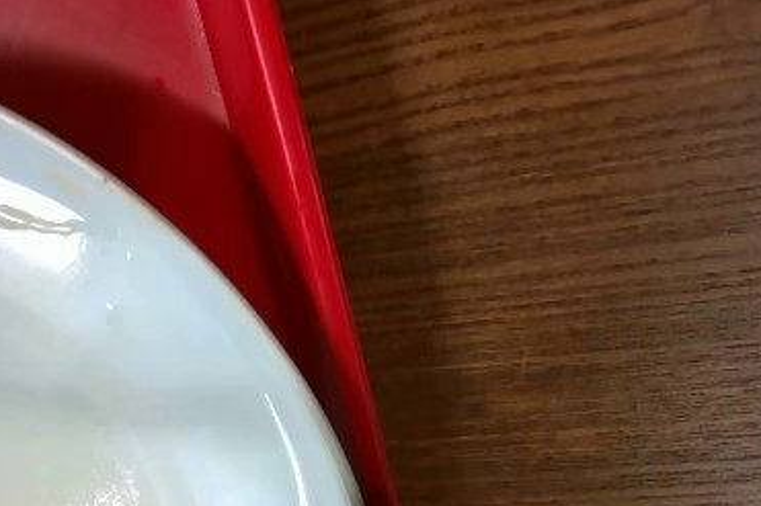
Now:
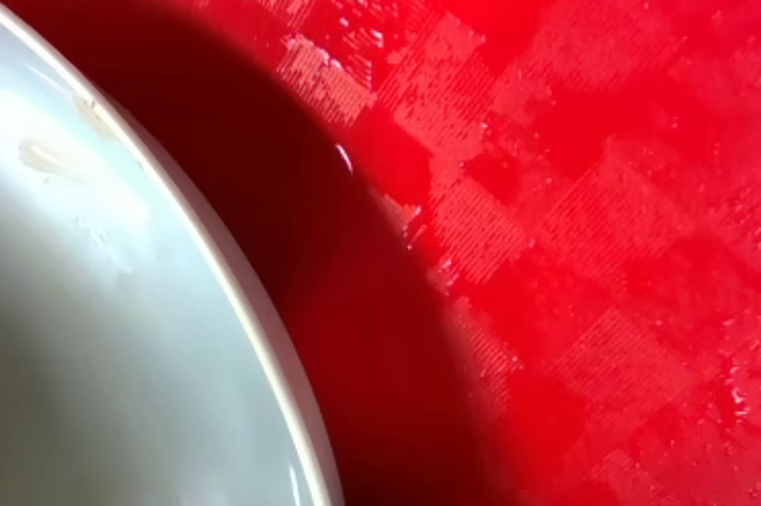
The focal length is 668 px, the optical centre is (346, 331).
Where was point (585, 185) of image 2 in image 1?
out of view
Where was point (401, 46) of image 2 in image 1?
out of view
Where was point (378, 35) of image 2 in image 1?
out of view
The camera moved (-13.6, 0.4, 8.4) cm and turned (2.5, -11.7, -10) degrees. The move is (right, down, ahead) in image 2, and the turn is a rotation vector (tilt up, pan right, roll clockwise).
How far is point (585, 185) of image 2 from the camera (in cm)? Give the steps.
Same point in image 1: out of view, so can't triangulate
Depth ≈ 7.7 cm
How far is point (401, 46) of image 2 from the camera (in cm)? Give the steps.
Same point in image 1: out of view, so can't triangulate
Depth ≈ 8.0 cm
